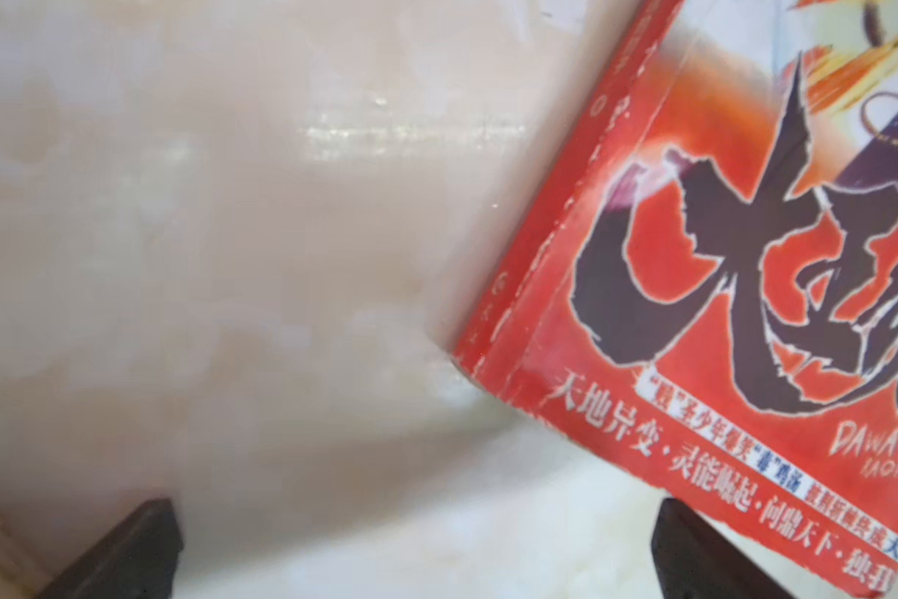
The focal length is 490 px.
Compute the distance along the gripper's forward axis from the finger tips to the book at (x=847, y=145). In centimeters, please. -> In the gripper's forward direction, the gap from the tips to the book at (x=847, y=145) measures 5 centimeters.
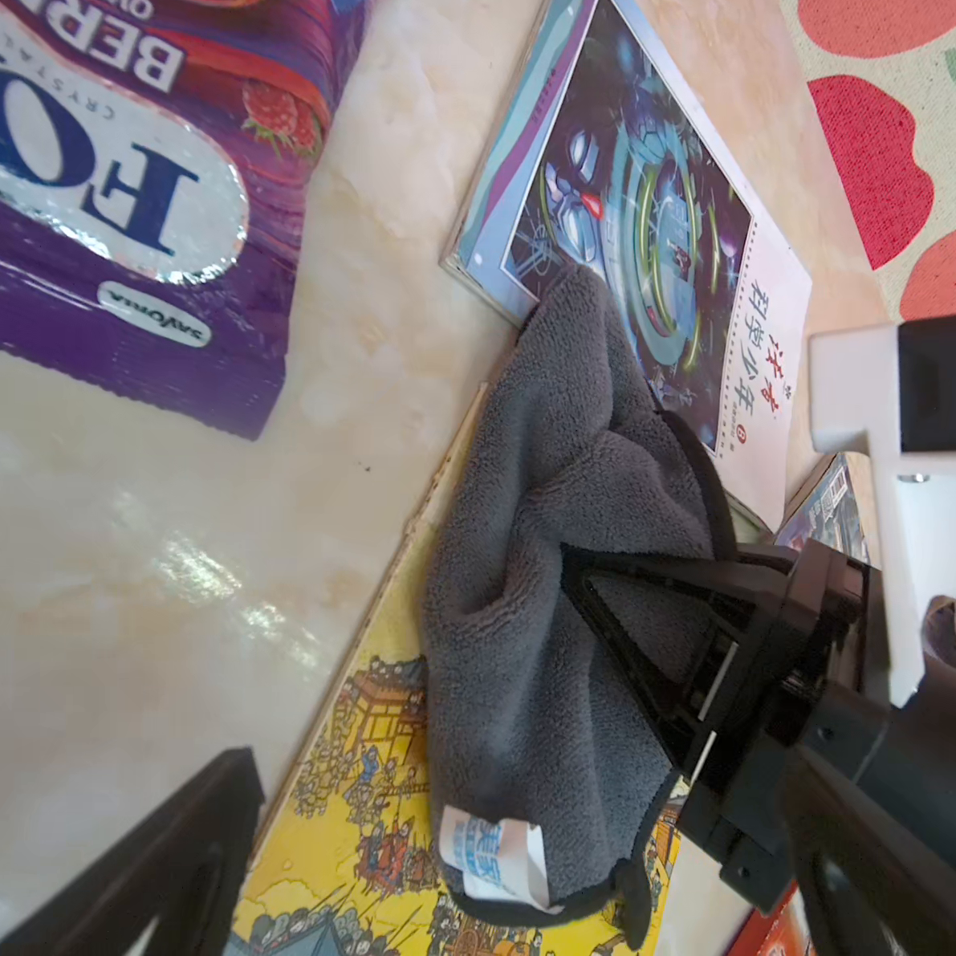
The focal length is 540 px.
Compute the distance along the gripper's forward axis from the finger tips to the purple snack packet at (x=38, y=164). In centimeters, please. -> In the gripper's forward direction, the gap from the tips to the purple snack packet at (x=38, y=164) measures 6 centimeters.
